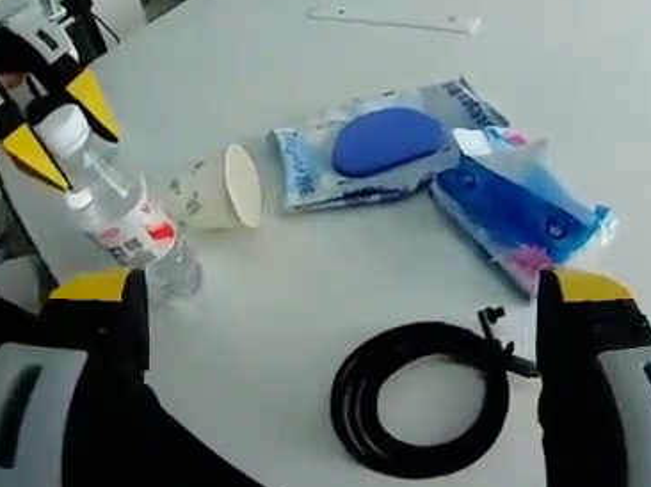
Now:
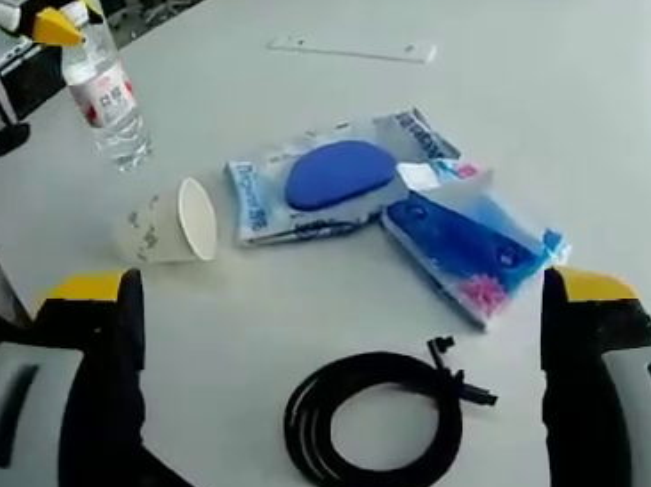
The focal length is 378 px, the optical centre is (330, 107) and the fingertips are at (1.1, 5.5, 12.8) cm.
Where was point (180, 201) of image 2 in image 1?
[226, 167]
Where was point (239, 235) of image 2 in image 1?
[285, 201]
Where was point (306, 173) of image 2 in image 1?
[353, 139]
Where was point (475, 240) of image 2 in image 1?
[525, 210]
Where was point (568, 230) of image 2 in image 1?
[614, 203]
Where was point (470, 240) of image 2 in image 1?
[520, 210]
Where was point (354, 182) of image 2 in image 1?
[403, 149]
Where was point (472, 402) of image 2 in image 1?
[519, 375]
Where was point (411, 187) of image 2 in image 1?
[466, 152]
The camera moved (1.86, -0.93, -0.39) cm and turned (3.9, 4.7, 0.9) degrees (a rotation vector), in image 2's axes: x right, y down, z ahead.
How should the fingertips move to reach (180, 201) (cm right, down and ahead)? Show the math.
Same point in image 1: (226, 167)
Lens distortion: too large to triangulate
Depth ≈ 30.4 cm
Right of the camera ≈ -13.1 cm
Down from the camera ≈ 8.2 cm
From the fingertips = (right, down, depth) - fingertips = (-13.1, 8.2, 30.4) - (1.1, 5.5, 12.8) = (-14.2, 2.7, 17.6) cm
Is that point where the fingertips would close? no
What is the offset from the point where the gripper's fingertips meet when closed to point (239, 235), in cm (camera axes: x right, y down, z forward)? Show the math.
Same point in image 1: (285, 201)
Lens distortion: too large to triangulate
Depth ≈ 33.4 cm
Right of the camera ≈ -8.6 cm
Down from the camera ≈ 12.1 cm
From the fingertips = (right, down, depth) - fingertips = (-8.6, 12.1, 33.4) - (1.1, 5.5, 12.8) = (-9.7, 6.6, 20.6) cm
Is that point where the fingertips would close? no
